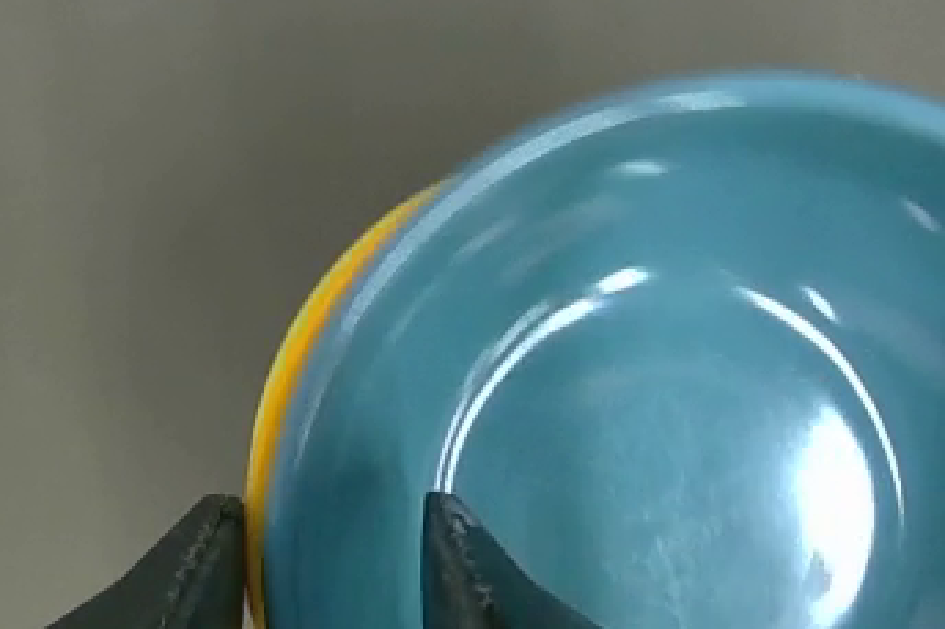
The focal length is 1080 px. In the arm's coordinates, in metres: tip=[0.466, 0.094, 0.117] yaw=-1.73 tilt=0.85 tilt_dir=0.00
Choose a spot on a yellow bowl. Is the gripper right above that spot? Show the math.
Yellow bowl: at (256, 531)
Spot straight below the gripper: (328, 521)
Gap right in the picture ≈ -0.006 m
Gap up in the picture ≈ 0.001 m
Picture right, in the arm's axes = (cos(yaw), sin(yaw)) = (cos(-1.73), sin(-1.73)) = (-0.159, -0.987)
Picture up, in the arm's axes = (-sin(yaw), cos(yaw)) = (0.987, -0.159)
Move = gap right · picture right + gap up · picture up = -0.006 · (-0.159, -0.987) + 0.001 · (0.987, -0.159) = (0.002, 0.006) m
Target = tip + move = (0.466, 0.094) + (0.002, 0.006) = (0.468, 0.100) m
Distance to move = √(0.002² + 0.006²) = 0.006 m
Lined up (within 0.02 m)? 0.006 < 0.02, so yes
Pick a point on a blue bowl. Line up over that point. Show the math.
Blue bowl: at (792, 369)
Spot straight below the gripper: (328, 521)
Gap right in the picture ≈ 0.065 m
Gap up in the picture ≈ 0.020 m
Picture right, in the arm's axes = (cos(yaw), sin(yaw)) = (cos(-1.73), sin(-1.73)) = (-0.159, -0.987)
Picture up, in the arm's axes = (-sin(yaw), cos(yaw)) = (0.987, -0.159)
Move = gap right · picture right + gap up · picture up = 0.065 · (-0.159, -0.987) + 0.020 · (0.987, -0.159) = (0.009, -0.067) m
Target = tip + move = (0.466, 0.094) + (0.009, -0.067) = (0.475, 0.027) m
Distance to move = √(0.009² + (-0.067)²) = 0.068 m
Lined up before moving (within 0.02 m)? 0.068 ≥ 0.02, so no
